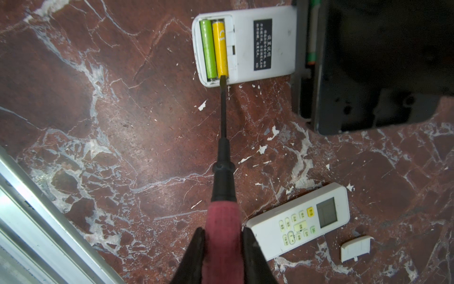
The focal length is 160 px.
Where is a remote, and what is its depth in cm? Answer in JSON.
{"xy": [316, 213], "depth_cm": 19.9}
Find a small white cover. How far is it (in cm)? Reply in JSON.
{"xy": [355, 247], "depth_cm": 24.1}
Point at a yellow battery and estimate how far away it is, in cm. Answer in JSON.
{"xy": [218, 24], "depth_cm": 13.6}
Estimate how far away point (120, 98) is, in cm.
15.4
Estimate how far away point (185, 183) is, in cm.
18.2
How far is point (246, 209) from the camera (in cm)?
20.2
